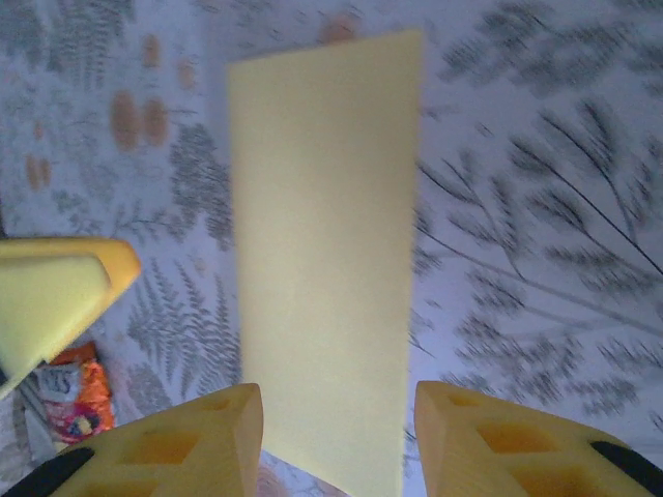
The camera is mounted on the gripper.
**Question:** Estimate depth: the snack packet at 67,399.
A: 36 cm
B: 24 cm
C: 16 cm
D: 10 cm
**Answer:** A

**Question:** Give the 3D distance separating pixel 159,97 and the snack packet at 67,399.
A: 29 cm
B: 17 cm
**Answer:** A

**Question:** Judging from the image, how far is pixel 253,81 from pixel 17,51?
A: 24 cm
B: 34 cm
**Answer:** B

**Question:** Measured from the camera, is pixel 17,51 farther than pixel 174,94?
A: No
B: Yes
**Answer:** B

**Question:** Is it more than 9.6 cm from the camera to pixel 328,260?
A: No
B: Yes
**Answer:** B

